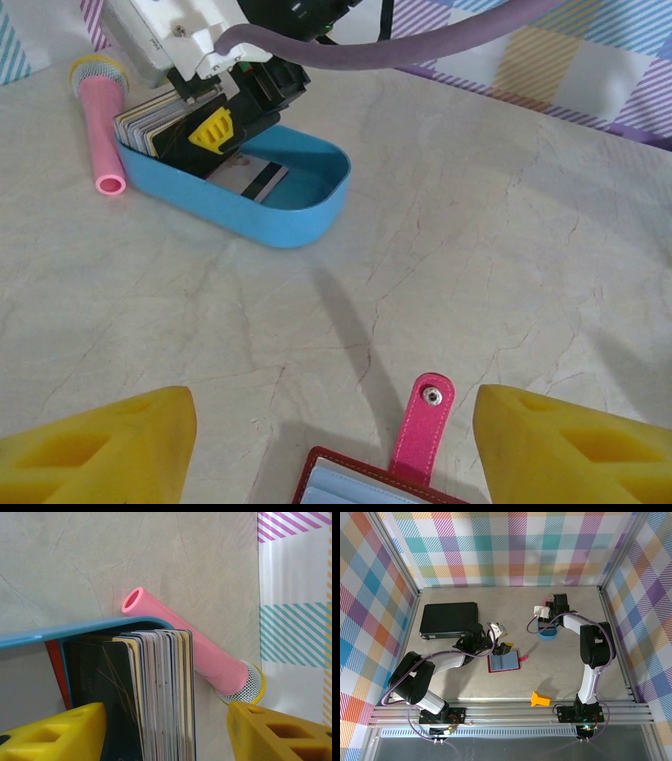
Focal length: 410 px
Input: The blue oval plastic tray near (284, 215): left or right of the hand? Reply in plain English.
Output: Easy: left.
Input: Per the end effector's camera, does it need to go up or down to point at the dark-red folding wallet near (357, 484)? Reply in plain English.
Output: Down.
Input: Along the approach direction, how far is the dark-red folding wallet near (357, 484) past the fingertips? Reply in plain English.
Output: 61 millimeters from the fingertips.
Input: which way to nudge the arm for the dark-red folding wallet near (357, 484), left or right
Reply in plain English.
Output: Easy: right.
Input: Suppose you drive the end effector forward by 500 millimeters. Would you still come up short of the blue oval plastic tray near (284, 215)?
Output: No
